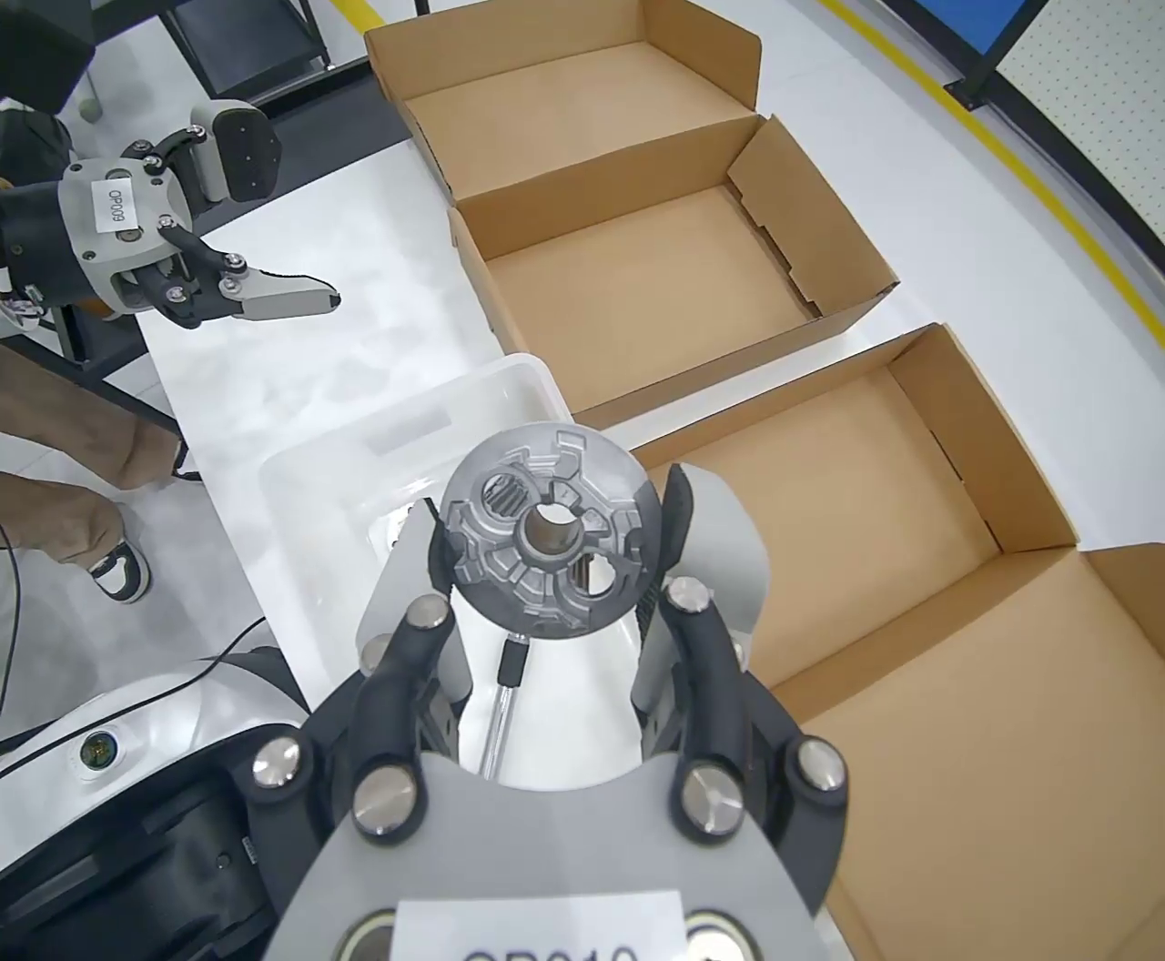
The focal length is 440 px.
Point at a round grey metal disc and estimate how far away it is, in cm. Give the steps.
Position in the image: (548, 533)
Edges: (532, 423), (577, 636)
Apparent size = sqrt((577 - 532)**2 + (636 - 423)**2) = 218 px
True size ~ 5.6 cm
Depth = focal length * true size / apparent size = 440 * 5.6 / 218 = 11.3 cm
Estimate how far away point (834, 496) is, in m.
0.383
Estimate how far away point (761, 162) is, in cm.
41.4
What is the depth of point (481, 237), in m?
0.401
